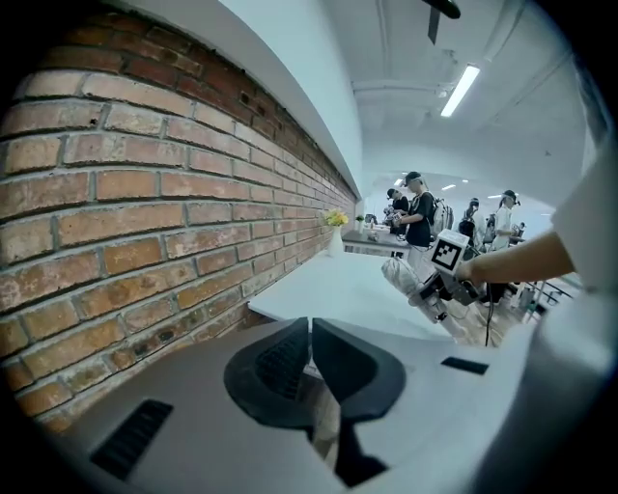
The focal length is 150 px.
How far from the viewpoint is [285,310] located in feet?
1.339

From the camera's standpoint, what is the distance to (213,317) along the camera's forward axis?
1.055 ft

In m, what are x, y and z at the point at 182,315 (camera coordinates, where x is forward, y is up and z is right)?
(0.243, -0.149, -0.276)

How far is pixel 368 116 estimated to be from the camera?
2320 millimetres

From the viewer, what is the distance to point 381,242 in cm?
153.8

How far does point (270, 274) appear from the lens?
54.6cm

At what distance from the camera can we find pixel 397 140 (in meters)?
2.665

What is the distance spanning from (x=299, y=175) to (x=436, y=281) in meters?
0.684

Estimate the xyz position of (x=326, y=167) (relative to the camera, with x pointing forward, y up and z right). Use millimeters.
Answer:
(1038, 617, 143)

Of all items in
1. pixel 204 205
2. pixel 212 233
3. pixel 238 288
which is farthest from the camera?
pixel 238 288

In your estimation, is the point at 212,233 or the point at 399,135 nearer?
the point at 212,233

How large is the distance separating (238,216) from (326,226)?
2.842 ft

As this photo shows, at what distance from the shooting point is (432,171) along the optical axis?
8.334ft

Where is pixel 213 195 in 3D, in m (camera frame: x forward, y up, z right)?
(0.301, 0.123, -0.224)

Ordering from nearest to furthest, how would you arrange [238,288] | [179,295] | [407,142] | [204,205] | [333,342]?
[333,342], [179,295], [204,205], [238,288], [407,142]

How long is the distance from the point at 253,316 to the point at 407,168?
12.927 feet

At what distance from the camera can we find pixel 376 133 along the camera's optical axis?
110.06 inches

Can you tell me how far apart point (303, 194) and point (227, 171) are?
0.459 metres

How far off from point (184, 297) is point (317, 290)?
0.408 meters

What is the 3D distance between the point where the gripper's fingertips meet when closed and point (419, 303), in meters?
0.337

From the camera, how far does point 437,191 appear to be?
2903 mm

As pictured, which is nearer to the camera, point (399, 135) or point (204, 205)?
point (204, 205)

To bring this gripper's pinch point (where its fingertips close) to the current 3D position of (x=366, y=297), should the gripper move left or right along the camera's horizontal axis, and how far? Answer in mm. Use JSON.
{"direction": "right", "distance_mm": 195}

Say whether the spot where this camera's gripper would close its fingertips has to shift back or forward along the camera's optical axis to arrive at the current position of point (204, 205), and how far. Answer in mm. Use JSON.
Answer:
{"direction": "forward", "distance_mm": 172}

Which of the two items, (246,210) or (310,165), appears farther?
(310,165)

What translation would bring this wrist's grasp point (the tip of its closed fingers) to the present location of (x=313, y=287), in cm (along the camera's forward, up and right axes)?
(43.9, -10.1, 1.1)

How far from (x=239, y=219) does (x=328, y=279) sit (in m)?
0.424
